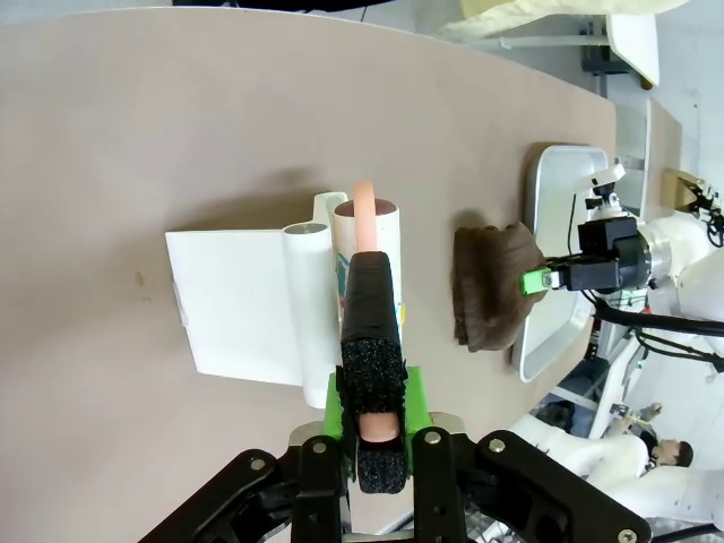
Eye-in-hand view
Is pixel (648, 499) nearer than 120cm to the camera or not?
yes
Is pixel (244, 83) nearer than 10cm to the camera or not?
no
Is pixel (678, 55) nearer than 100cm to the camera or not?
no
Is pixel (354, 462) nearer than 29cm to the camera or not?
yes
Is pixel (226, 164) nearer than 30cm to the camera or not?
yes
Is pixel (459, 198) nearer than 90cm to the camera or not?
yes
